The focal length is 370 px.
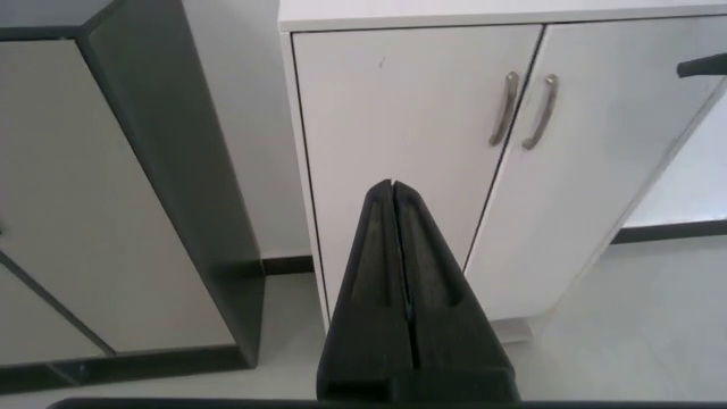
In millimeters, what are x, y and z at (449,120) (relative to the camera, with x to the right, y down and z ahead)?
(108, -110, 460)

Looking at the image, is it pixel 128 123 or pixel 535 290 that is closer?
pixel 128 123

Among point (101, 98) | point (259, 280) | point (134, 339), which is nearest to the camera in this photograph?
point (101, 98)

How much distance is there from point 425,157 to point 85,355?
77.3 centimetres

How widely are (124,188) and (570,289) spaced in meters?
0.84

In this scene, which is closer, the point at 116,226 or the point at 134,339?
the point at 116,226

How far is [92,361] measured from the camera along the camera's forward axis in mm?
806

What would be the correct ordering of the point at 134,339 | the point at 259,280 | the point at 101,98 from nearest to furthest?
the point at 101,98 → the point at 134,339 → the point at 259,280

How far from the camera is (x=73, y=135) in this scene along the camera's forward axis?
1.289ft

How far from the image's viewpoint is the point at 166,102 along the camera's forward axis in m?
0.49

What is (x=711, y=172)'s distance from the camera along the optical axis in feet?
3.23

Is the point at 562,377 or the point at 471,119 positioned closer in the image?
the point at 471,119

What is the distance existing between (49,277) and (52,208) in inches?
6.53

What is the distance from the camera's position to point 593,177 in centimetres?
56.2

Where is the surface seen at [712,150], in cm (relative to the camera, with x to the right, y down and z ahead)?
(88.8, -14.9, 92.7)

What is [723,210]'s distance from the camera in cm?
110.6

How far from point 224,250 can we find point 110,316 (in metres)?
0.22

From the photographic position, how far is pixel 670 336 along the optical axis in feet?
3.11

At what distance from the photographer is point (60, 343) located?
693 millimetres

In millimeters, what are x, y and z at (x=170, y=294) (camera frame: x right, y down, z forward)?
(-322, 144, 619)

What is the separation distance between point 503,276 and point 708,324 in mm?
699

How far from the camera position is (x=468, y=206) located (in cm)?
57.4

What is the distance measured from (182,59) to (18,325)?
543 millimetres
